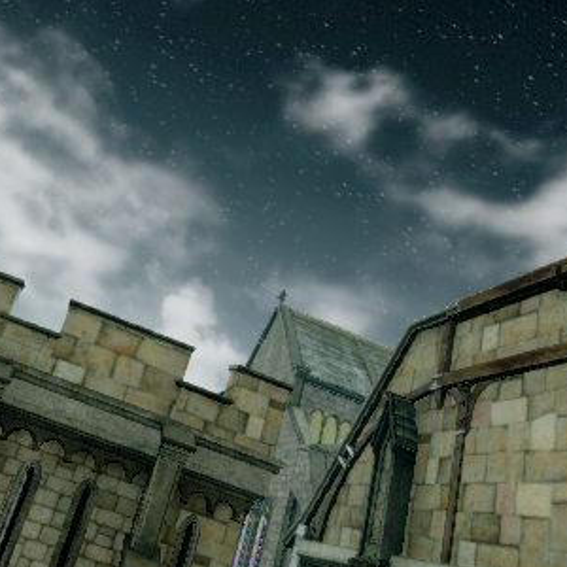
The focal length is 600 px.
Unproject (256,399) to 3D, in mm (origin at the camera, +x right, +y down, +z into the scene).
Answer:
(-633, 2321, 12015)

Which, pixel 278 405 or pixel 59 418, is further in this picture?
pixel 278 405

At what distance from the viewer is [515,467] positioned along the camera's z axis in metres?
12.3

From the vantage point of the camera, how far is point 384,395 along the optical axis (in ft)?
56.8

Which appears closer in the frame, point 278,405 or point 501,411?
point 278,405

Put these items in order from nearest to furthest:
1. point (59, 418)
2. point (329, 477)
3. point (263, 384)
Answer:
point (59, 418) → point (263, 384) → point (329, 477)

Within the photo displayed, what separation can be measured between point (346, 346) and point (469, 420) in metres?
29.7

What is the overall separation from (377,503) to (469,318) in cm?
488

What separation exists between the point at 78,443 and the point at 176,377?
87.0 inches

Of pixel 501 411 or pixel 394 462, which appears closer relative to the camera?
pixel 501 411

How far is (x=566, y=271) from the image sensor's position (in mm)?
12912

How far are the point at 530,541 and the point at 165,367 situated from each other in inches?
275

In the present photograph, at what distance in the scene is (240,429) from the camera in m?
11.7

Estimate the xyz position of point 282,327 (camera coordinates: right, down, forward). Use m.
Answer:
(-0.41, 3.03, 40.65)

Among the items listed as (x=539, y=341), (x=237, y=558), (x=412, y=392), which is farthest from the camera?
(x=237, y=558)

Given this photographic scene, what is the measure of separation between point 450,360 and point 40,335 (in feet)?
31.5

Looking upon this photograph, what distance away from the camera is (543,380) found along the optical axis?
1257cm

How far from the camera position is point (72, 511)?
33.0 ft

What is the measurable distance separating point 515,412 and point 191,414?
634 centimetres

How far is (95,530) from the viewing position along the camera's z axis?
10139 mm

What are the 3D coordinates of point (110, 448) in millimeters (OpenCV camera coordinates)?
(-3193, 3043, 10610)

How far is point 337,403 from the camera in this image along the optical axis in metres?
37.7

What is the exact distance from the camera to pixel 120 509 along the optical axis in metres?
10.4
